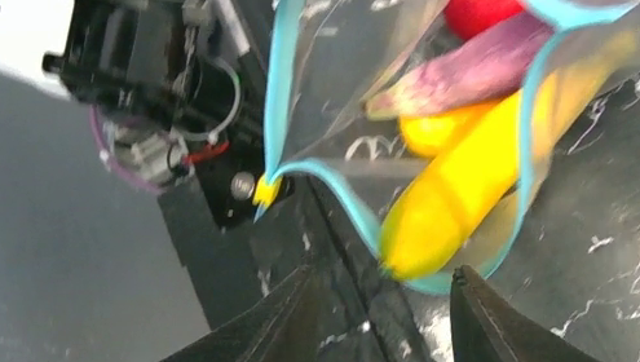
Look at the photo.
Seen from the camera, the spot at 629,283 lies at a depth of 32.6 cm.
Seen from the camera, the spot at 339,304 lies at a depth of 40.2 cm.
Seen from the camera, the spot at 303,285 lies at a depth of 12.7 cm.
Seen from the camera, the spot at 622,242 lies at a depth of 33.1 cm.
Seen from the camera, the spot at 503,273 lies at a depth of 35.8 cm.
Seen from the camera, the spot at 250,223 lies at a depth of 44.1 cm.
